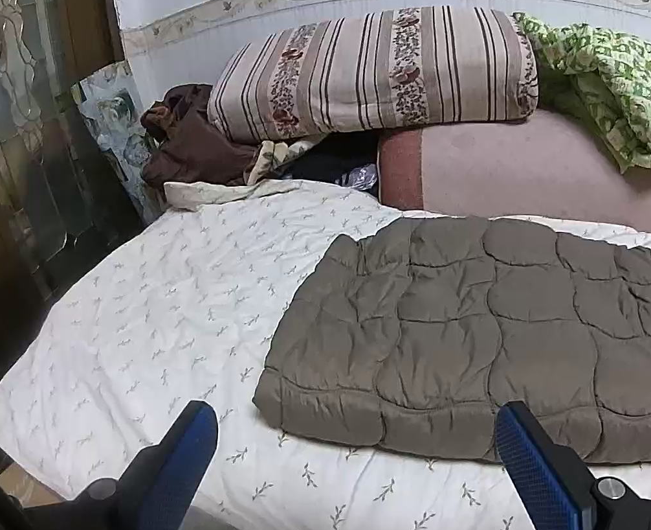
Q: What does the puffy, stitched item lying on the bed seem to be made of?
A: Padded fabric
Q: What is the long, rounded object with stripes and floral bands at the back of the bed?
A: A pillow or bolster
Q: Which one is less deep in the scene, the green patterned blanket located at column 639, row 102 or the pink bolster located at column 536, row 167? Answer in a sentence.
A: Weighing the green patterned blanket located at column 639, row 102 against the pink bolster located at column 536, row 167 for camera distance, the nearer is the green patterned blanket.
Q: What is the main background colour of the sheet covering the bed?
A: The sheet is mainly white.
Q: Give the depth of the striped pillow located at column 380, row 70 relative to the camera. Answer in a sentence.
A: The striped pillow located at column 380, row 70 lies at roughly 30.7in from the camera.
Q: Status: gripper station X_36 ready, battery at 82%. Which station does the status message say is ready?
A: X_36
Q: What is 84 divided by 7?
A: 12
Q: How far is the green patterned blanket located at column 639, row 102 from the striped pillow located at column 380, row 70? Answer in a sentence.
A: The estimated distance from the striped pillow located at column 380, row 70 to the green patterned blanket located at column 639, row 102 is 21.1in.
